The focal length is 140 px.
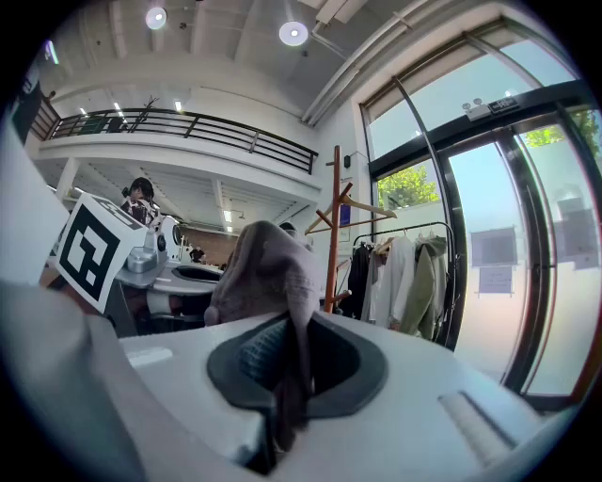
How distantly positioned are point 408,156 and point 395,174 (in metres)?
0.285

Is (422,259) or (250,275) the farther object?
(422,259)

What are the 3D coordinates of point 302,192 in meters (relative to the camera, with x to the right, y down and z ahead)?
(0.003, -0.874, 2.403)

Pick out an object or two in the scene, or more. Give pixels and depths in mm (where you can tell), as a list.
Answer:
- cap (272, 282): 109 mm
- coat rack (333, 231)

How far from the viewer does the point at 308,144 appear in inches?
110.61

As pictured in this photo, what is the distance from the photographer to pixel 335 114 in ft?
7.740

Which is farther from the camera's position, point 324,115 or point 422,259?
point 324,115

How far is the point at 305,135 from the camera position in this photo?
2821 millimetres

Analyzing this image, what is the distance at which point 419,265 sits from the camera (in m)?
0.734

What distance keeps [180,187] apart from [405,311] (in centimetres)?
411.2

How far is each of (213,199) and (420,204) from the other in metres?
3.910

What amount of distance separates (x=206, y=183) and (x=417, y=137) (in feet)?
11.368

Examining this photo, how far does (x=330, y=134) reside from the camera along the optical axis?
2.425 metres

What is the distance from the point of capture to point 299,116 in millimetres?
2816

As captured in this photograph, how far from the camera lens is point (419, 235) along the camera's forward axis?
90.1cm

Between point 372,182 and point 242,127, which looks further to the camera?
point 242,127

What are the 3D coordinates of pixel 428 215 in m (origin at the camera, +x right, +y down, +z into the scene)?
(1.282, -0.278, 1.150)

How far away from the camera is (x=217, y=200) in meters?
2.830
